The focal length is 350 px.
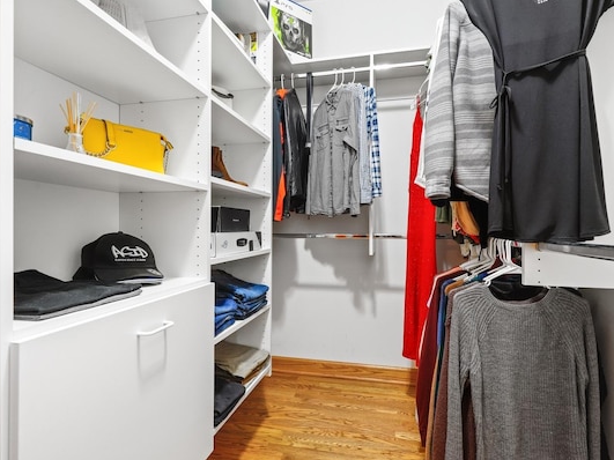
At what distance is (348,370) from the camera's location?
216 cm

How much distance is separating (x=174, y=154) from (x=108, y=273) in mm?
439

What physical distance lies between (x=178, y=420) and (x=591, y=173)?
1150mm

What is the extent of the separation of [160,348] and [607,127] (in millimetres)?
1189

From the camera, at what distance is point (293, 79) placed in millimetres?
2141

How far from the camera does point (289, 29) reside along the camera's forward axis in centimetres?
203

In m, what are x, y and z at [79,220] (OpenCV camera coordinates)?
(-0.70, -0.03, 1.08)

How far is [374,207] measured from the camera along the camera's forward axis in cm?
218

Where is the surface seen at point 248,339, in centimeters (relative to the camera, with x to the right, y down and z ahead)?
(-30, 56, 180)

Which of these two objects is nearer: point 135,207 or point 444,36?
point 444,36

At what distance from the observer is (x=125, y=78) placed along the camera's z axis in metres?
1.01

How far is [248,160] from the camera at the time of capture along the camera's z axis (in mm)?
1775

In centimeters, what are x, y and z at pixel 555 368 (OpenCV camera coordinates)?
(69, 39, 97)

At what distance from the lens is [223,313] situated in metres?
1.35

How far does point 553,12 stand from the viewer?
2.44ft

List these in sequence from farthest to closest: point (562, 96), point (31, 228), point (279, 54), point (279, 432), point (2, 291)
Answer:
point (279, 54) > point (279, 432) > point (31, 228) > point (562, 96) > point (2, 291)

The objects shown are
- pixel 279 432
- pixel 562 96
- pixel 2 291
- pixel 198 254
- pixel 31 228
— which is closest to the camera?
pixel 2 291

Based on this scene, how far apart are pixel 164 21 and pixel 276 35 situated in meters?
0.94

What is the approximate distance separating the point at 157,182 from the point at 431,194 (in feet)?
2.43

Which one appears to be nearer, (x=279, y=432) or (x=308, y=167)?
(x=279, y=432)

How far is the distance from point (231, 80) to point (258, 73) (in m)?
0.16

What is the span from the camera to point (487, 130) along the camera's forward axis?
88cm

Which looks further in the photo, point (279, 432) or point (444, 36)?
point (279, 432)
